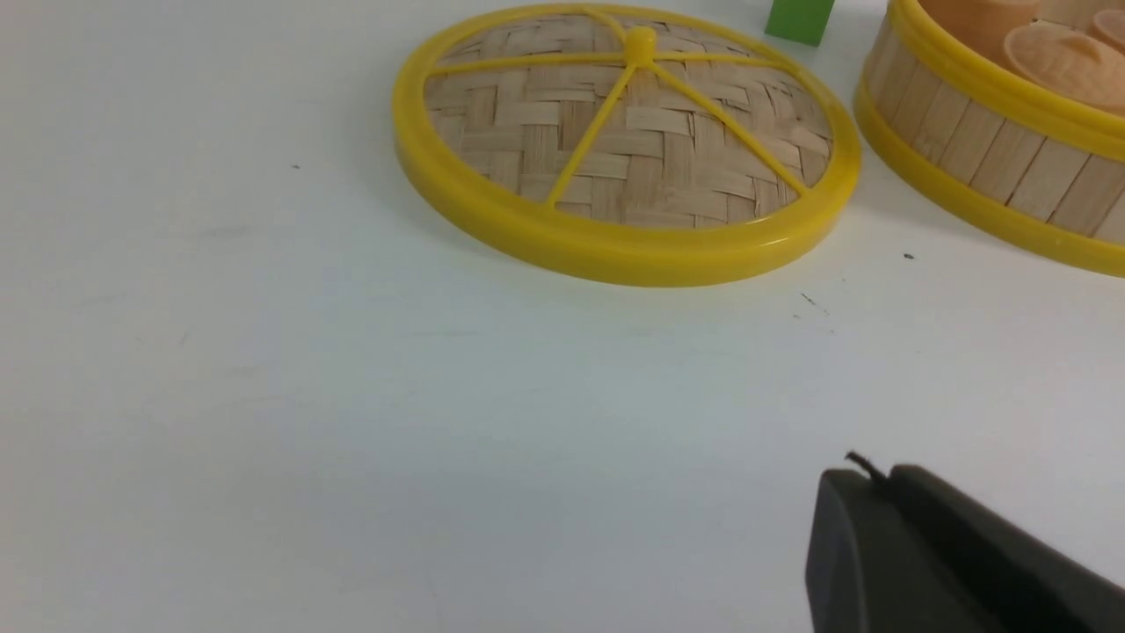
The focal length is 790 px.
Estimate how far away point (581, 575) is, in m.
0.217
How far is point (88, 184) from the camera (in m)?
0.307
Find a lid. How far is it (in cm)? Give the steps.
Location: (638, 134)
Edges: (395, 106), (853, 183)
Size in pixels = √((853 - 395)² + (183 - 106)²) = 464 px
Real size ≈ 20.0 cm
Depth = focal length · real size / size in pixels = 790 · 20.0 / 464 = 34.1 cm
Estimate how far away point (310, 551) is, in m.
0.213
